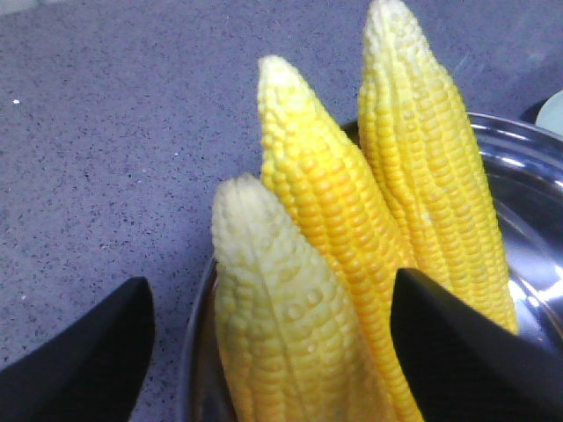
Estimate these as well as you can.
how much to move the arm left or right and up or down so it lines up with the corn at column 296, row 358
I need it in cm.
right 0.7 cm, down 1.5 cm
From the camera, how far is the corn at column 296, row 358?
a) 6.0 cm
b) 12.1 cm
b
